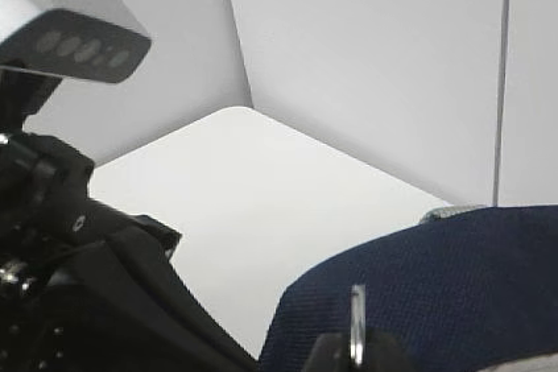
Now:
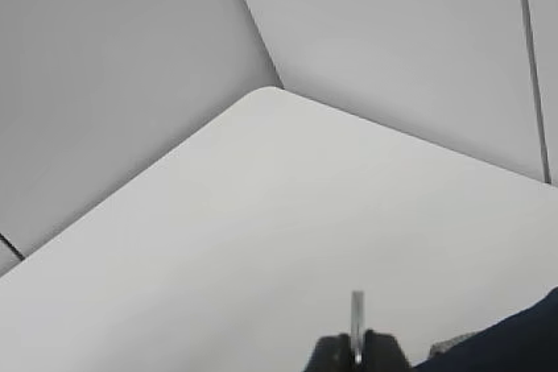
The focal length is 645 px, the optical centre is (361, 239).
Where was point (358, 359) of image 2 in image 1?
on the gripper
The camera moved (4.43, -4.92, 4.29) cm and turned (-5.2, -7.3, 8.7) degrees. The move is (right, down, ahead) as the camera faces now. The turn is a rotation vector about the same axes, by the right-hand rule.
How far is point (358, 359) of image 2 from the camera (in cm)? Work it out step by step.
Same point in image 1: it moves with the camera, so can't triangulate
Depth by eye: about 10.4 cm
